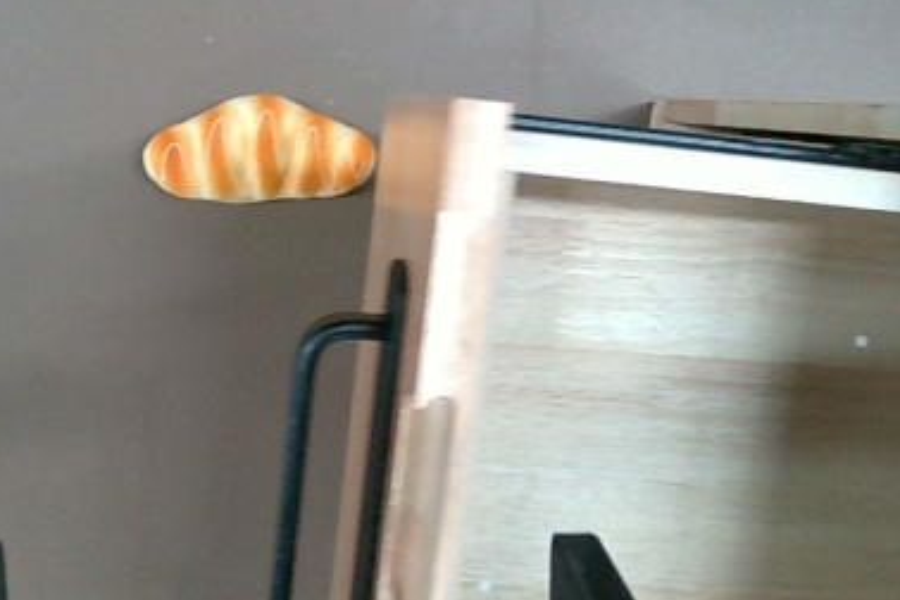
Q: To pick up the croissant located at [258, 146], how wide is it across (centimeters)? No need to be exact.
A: 6 cm
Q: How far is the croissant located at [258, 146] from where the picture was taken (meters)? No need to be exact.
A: 0.53 m
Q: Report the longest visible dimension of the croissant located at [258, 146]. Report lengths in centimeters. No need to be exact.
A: 13 cm
